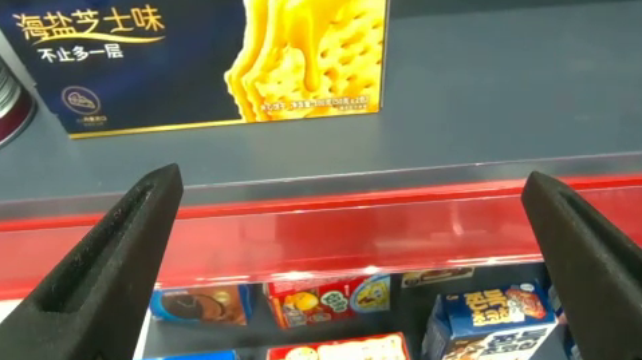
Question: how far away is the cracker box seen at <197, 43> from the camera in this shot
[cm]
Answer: approximately 19.5 centimetres

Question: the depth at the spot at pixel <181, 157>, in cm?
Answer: approximately 21.5 centimetres

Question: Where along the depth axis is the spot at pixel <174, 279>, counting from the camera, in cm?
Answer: approximately 20.9 centimetres

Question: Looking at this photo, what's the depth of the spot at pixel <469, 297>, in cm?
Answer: approximately 42.6 centimetres

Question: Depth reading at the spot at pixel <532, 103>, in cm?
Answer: approximately 23.1 centimetres

